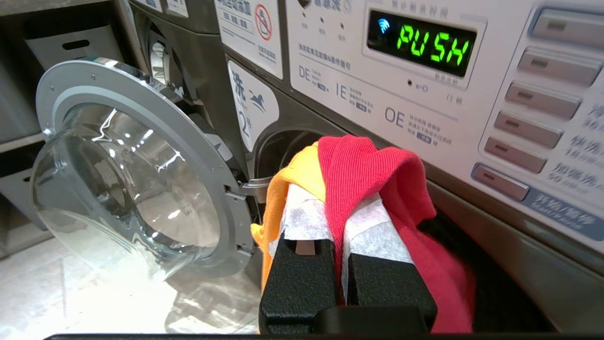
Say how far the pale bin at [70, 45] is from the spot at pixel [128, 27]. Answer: 18.0cm
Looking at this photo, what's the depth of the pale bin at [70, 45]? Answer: 95.2cm
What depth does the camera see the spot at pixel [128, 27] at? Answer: 101.4cm
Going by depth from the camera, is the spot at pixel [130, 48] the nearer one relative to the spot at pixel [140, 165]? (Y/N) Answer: N
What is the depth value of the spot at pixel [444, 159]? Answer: 19.7cm
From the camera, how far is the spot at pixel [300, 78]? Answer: 29.4cm
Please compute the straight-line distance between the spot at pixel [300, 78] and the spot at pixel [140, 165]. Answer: 38.4cm
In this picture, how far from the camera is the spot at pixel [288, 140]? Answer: 48.1cm
